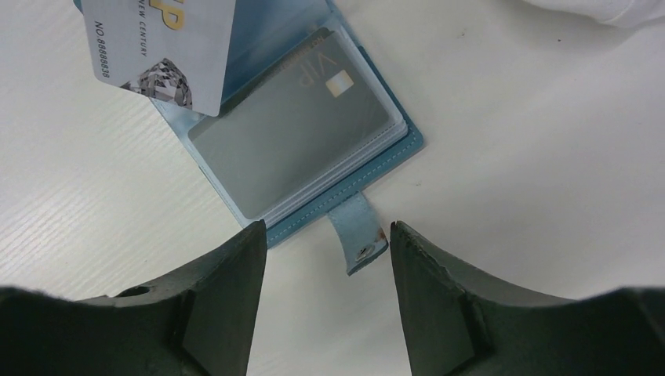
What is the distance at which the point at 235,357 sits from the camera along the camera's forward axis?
101mm

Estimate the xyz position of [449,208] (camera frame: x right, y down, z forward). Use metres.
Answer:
(0.062, 0.010, 0.177)

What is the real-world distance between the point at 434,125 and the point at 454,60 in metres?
0.033

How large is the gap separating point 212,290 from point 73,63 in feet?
0.564

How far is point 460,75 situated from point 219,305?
150mm

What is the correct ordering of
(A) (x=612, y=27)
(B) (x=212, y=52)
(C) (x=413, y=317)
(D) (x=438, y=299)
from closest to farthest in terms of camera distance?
1. (D) (x=438, y=299)
2. (C) (x=413, y=317)
3. (B) (x=212, y=52)
4. (A) (x=612, y=27)

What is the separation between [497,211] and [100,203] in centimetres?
21.7

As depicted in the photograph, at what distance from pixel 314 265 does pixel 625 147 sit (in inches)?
6.64

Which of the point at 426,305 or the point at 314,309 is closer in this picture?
the point at 426,305

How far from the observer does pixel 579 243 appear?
0.176 meters

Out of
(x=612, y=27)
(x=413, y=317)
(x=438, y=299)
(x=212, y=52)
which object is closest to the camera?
(x=438, y=299)

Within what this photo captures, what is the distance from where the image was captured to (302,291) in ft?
0.621

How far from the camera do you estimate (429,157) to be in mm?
174

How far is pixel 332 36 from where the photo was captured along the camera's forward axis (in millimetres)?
156

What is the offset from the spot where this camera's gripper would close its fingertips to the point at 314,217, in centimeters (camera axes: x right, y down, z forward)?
(-0.7, -0.2, 2.7)

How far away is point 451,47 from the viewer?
166 millimetres

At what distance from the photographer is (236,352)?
0.331 ft

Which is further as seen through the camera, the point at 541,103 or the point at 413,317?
the point at 541,103

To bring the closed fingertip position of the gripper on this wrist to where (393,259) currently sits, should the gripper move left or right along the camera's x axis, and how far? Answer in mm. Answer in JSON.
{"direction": "right", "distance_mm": 27}

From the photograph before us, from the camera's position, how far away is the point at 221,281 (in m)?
0.088

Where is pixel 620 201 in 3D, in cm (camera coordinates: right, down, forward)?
(14.8, 0.6, 17.1)

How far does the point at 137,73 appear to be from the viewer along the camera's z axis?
144 mm

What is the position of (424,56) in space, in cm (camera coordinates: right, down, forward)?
(4.6, -6.6, 16.7)

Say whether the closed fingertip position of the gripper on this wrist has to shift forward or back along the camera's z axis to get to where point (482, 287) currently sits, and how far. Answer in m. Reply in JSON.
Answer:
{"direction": "back", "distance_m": 0.073}

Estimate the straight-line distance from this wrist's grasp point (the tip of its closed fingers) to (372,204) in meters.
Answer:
0.039

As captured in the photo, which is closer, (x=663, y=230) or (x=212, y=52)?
(x=212, y=52)

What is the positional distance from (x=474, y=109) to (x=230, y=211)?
138mm
